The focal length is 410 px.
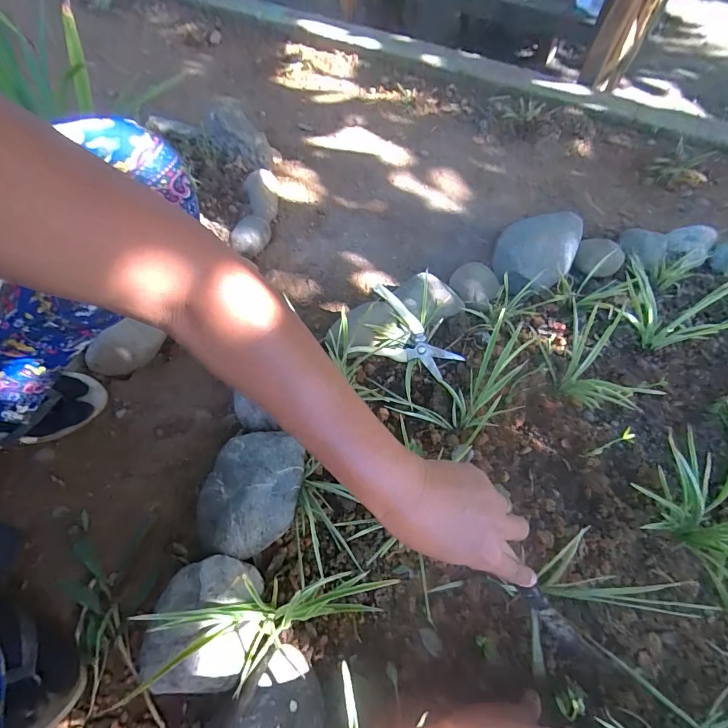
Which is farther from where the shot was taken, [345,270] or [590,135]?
[590,135]

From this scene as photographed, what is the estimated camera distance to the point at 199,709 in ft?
1.385

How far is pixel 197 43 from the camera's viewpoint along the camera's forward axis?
4.416 feet

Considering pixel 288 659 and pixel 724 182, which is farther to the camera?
pixel 724 182

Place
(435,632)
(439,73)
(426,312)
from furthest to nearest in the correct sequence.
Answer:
(439,73) → (426,312) → (435,632)

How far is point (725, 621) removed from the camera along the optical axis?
46.6 centimetres

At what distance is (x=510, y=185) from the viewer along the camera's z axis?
3.053 ft

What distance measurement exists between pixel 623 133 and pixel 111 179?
4.098 feet

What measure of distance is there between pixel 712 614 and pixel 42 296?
75.6cm

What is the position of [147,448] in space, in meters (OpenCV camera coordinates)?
(-0.308, 0.120, 0.581)

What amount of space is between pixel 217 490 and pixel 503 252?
56.8 centimetres

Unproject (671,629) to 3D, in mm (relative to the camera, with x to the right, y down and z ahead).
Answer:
(345, 297, 455)

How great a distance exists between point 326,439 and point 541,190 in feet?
2.882

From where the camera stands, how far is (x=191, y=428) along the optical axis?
595 millimetres

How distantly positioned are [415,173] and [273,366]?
33.48 inches

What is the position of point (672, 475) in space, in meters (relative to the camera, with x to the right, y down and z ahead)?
(0.414, 0.150, 0.546)

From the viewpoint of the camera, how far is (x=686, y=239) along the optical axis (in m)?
0.772

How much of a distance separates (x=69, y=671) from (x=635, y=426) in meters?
0.770

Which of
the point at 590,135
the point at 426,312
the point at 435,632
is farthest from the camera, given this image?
the point at 590,135

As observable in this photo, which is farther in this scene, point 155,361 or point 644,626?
point 155,361

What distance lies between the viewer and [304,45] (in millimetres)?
1282

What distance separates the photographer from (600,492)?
52.3cm

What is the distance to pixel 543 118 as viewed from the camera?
1.060 m
